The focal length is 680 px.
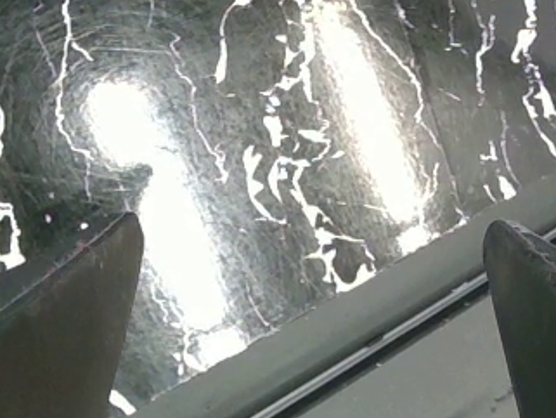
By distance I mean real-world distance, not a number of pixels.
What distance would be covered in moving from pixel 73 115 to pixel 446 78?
188 mm

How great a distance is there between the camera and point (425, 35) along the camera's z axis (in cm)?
34.0

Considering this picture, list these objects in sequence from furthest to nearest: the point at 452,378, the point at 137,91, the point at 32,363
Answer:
the point at 452,378 → the point at 137,91 → the point at 32,363

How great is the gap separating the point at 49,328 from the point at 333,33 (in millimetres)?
248

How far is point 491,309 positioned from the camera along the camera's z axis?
1.222 feet

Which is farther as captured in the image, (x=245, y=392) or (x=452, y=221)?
(x=452, y=221)

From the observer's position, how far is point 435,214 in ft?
1.16

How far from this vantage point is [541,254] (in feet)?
0.38

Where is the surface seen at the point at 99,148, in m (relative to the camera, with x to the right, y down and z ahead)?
(-0.074, -0.026, 0.284)

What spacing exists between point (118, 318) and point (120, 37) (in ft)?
0.58

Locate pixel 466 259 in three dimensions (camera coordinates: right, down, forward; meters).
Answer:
(0.105, 0.028, 0.373)

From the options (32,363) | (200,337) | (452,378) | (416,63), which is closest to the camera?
(32,363)

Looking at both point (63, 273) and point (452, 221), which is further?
point (452, 221)

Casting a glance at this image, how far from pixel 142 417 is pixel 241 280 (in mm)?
72

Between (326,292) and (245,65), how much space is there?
0.12 meters

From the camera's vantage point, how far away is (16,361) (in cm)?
9.3

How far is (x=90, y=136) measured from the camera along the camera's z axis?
0.28 metres

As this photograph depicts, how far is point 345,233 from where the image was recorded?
33.4cm

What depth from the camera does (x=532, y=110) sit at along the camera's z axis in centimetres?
37.3

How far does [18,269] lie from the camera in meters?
0.11

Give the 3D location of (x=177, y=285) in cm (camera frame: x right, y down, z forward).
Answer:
(-4.4, 3.3, 30.3)

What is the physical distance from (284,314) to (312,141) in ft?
0.27
